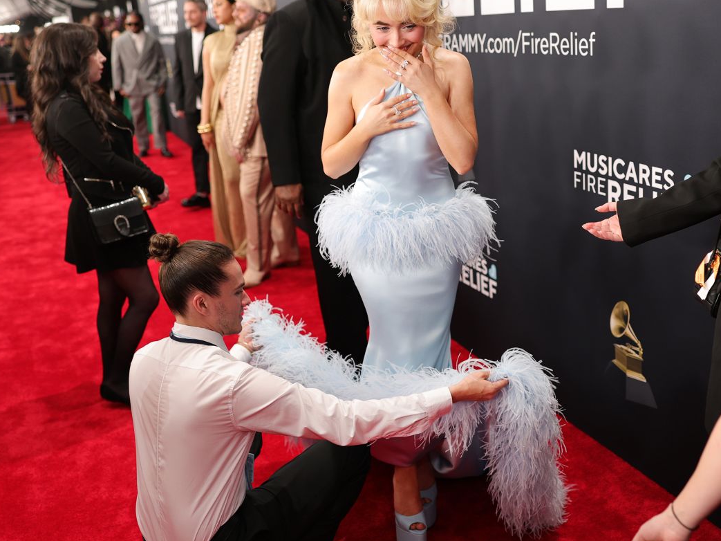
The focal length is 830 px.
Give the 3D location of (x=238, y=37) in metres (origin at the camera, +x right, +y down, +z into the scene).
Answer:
(-0.75, -1.43, 5.11)

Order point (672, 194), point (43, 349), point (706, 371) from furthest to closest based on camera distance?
point (43, 349) → point (706, 371) → point (672, 194)

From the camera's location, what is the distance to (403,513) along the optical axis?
2.62 meters

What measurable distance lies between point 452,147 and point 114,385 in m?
2.26

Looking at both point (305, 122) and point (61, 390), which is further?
point (61, 390)

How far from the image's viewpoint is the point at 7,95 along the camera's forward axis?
19.4 meters

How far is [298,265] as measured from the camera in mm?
5905

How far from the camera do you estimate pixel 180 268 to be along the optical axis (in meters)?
2.16

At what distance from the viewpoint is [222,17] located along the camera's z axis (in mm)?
5903

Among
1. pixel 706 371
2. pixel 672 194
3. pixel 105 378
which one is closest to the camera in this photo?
pixel 672 194

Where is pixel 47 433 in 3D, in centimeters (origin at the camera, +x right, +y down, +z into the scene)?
(-139, 72, 374)

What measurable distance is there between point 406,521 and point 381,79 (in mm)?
1384

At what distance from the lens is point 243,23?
16.7 feet

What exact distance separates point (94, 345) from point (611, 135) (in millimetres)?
3224

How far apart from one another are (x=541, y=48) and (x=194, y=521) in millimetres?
2063

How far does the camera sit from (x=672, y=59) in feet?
7.91

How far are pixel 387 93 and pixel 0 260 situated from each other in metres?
5.10

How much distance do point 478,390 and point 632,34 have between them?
1.22 metres

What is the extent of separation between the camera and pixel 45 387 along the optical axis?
4.24m

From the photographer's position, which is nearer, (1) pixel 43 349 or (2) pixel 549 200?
(2) pixel 549 200

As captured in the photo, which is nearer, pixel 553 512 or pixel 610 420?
pixel 553 512

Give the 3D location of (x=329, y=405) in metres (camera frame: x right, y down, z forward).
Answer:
(-0.08, 0.34, 2.07)

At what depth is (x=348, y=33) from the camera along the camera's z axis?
3.35 meters
